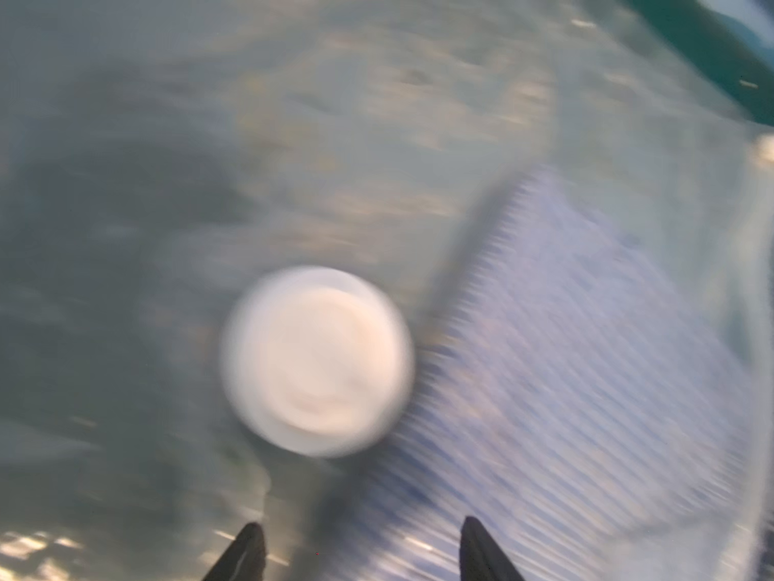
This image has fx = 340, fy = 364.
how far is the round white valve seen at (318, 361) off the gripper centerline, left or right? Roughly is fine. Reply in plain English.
That's 15 mm to the left.
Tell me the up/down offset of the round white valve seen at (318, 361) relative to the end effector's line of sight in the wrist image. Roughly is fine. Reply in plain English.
Jog 24 mm up.
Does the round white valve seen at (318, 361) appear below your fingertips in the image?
No.
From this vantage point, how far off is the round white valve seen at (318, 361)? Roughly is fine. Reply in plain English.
About 111 mm.
